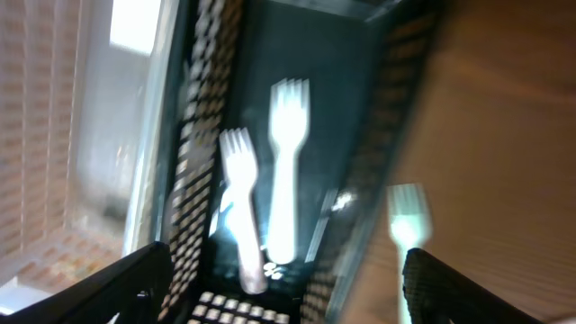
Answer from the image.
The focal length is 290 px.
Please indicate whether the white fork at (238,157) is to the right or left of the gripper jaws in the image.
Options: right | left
left
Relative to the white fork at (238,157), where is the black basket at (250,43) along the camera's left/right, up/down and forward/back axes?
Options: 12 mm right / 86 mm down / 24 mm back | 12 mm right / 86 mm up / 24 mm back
12 mm right / 86 mm up / 24 mm back
